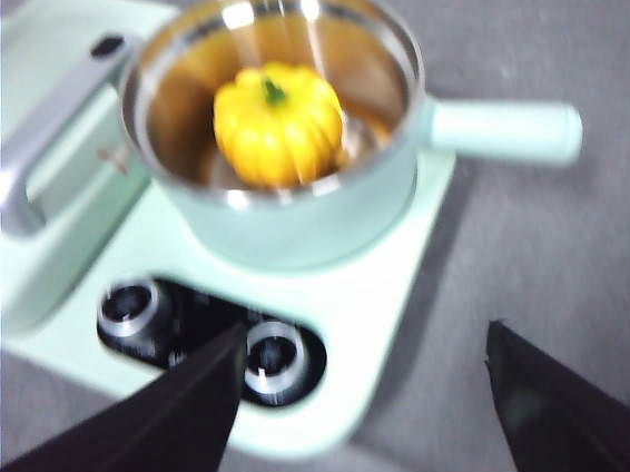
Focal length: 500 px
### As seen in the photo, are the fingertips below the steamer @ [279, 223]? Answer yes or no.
yes

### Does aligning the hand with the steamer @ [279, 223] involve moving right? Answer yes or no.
no

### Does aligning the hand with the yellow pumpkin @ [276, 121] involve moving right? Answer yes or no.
no

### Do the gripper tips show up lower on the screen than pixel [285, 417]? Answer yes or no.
no

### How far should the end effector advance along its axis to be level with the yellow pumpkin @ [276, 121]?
~18.8 centimeters

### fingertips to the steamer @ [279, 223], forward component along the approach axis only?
~11.9 centimeters

